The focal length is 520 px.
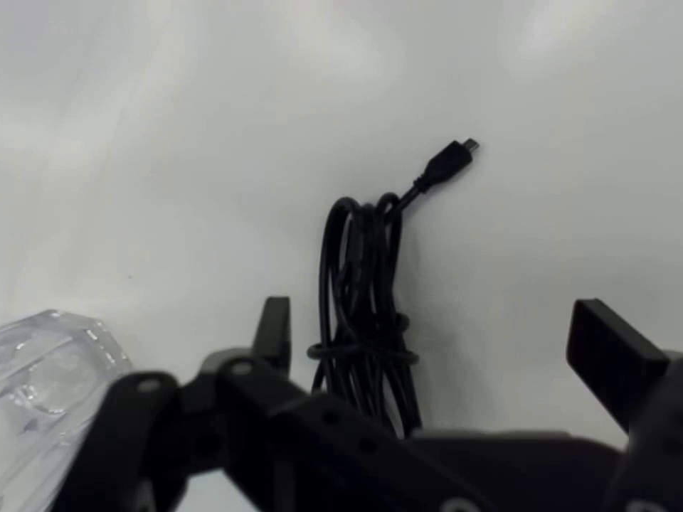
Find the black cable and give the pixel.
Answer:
(364, 284)

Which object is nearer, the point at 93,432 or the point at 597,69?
the point at 93,432

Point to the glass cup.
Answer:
(42, 383)

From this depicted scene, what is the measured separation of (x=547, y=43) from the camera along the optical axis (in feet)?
0.729

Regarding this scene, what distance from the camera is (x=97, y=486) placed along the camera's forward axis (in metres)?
0.081

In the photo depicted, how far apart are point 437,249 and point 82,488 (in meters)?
0.190

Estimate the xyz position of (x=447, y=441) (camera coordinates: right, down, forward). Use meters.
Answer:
(0.020, 0.034, 0.096)

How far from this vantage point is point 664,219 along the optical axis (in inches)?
9.14

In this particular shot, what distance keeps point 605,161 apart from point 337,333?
0.139 m

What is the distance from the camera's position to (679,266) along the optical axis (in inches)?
9.28

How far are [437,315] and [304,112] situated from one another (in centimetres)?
11.5

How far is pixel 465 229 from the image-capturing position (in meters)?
0.243

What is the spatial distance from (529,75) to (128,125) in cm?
18.5

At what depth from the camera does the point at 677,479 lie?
77 mm

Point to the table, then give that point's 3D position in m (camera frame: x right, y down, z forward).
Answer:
(161,178), at (-0.088, -0.038, 0.254)

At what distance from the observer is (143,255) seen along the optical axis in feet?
0.863

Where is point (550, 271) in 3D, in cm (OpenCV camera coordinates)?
(9.6, 0.7, 24.3)

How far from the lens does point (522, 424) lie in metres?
0.261

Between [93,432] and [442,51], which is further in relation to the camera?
[442,51]
